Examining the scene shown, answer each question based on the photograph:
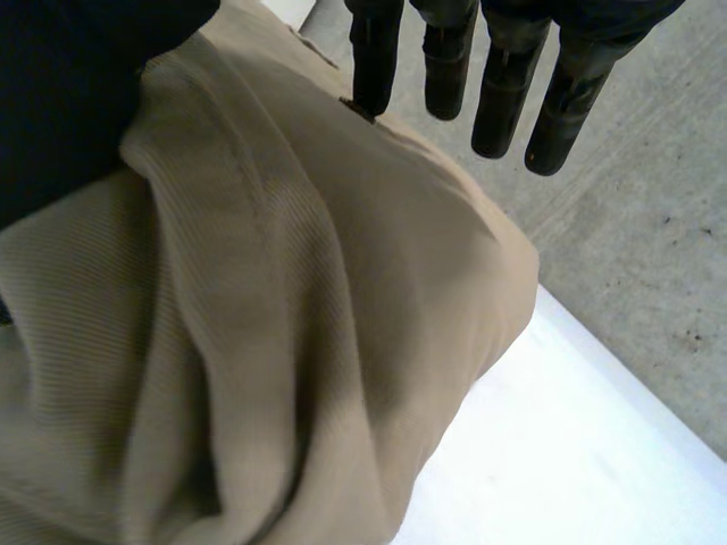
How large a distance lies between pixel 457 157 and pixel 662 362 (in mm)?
369

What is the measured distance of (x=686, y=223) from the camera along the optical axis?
0.499 m

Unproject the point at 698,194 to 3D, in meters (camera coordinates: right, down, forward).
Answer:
(0.377, -0.083, 0.494)

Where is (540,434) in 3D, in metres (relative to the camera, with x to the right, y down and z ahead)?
(0.086, 0.079, 0.213)

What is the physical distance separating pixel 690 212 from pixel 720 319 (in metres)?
0.121

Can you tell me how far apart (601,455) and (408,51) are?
64.5 cm

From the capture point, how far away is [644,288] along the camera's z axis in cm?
52.0

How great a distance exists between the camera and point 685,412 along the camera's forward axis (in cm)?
49.4

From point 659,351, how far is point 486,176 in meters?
0.304

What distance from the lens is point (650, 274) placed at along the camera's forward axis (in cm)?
51.7

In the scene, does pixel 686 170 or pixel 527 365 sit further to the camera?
pixel 686 170

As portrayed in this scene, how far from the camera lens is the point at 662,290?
510 mm

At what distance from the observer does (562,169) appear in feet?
1.880

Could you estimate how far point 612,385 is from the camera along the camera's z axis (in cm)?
39.4

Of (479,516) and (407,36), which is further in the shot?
(407,36)

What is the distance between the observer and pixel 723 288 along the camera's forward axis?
479mm

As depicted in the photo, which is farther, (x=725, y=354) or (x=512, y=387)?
(x=725, y=354)
